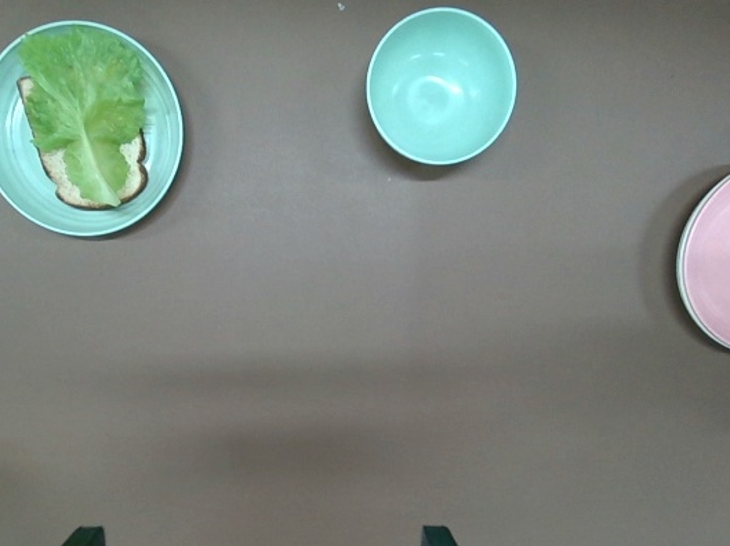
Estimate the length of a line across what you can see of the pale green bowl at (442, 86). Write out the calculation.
Real size ≈ 13.7 cm
Edges: (365, 86), (516, 86)
Size in the image = 516 - 365 = 151 px
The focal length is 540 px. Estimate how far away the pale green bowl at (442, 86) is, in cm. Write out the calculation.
Distance = focal length · real size / size in the image = 540 · 13.7 / 151 = 49.0 cm
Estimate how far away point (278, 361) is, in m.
0.567
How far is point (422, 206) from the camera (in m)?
0.543
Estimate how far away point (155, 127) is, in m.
0.530
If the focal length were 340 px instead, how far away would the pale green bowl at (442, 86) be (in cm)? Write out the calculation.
Distance = focal length · real size / size in the image = 340 · 13.7 / 151 = 30.8 cm
